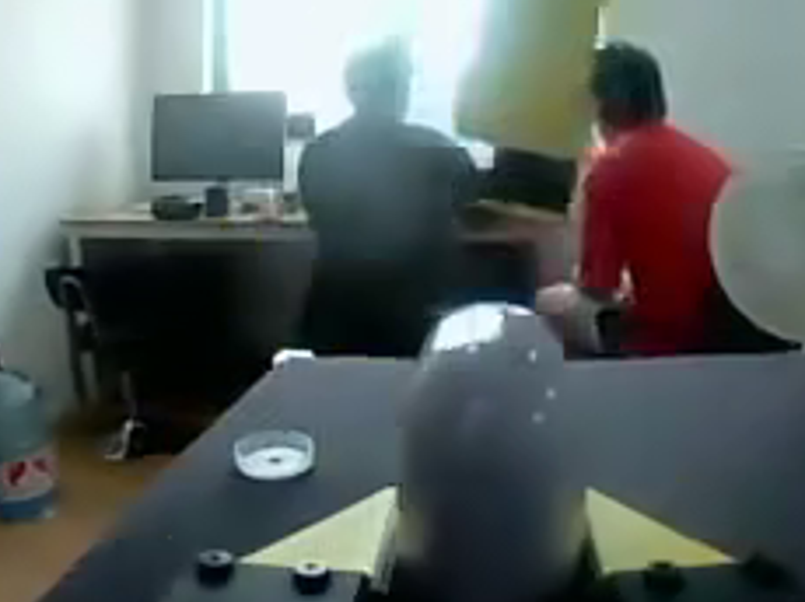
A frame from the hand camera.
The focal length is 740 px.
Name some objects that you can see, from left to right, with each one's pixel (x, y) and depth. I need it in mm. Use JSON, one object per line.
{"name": "black computer monitor", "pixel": [229, 134], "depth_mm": 2633}
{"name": "small white round dish", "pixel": [267, 456], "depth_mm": 522}

